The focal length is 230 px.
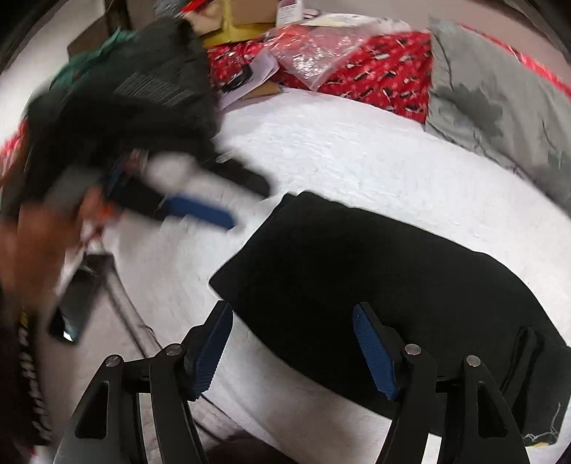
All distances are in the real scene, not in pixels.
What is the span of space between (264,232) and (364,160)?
0.18 m

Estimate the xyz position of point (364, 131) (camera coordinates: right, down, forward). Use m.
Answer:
(0.137, -0.181, 0.359)

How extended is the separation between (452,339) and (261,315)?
0.520 ft

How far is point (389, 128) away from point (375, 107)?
144 mm

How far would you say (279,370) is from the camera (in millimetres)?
154

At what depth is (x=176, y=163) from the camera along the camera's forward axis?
0.36m

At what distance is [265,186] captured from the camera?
14.1cm

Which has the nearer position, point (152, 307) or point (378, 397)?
point (378, 397)

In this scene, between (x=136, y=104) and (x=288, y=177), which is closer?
(x=136, y=104)

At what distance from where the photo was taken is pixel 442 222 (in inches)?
8.29

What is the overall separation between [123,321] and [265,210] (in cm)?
22.2

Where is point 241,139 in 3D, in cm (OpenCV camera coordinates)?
(-8.0, -16.8, 38.3)

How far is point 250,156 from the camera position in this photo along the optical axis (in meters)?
0.33

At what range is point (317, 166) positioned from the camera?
288 millimetres

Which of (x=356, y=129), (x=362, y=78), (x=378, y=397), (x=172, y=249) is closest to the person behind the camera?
(x=378, y=397)

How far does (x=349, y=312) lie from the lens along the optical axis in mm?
160

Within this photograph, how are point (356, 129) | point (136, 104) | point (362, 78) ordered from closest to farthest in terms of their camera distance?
1. point (136, 104)
2. point (356, 129)
3. point (362, 78)

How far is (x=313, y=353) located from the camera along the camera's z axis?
15.1 cm

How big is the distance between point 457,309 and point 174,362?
0.640 ft

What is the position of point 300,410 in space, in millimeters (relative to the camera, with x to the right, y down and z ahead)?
(10, 133, 132)

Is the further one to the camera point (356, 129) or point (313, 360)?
point (356, 129)

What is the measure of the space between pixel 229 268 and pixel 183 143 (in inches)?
5.17

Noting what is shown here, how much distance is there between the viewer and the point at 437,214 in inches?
8.59
